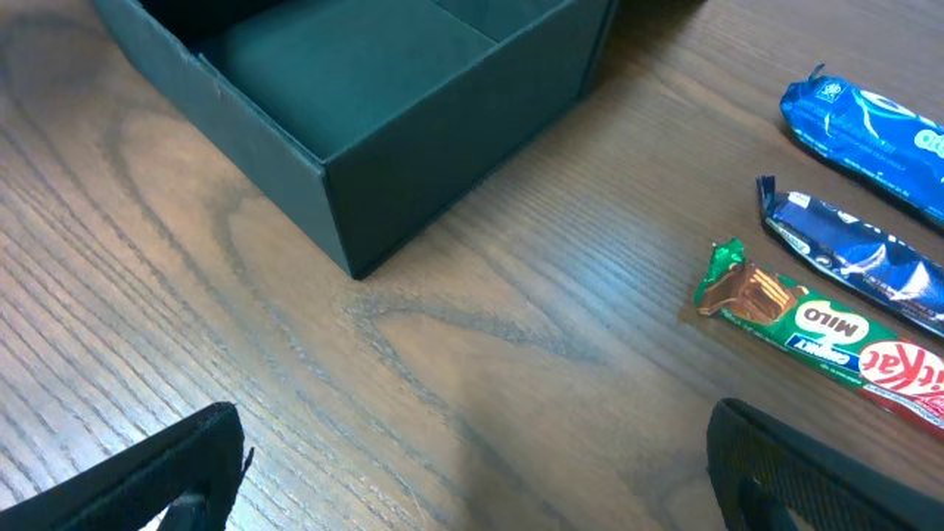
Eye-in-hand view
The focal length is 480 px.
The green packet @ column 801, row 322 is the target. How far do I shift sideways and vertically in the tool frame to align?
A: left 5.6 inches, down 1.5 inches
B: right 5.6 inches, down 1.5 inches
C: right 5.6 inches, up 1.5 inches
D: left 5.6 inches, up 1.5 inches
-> B
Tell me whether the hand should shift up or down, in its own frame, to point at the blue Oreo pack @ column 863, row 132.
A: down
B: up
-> B
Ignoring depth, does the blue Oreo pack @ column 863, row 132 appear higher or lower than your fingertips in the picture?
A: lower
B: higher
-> B
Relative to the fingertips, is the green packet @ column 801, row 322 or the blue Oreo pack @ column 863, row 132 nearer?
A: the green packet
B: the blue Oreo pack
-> A
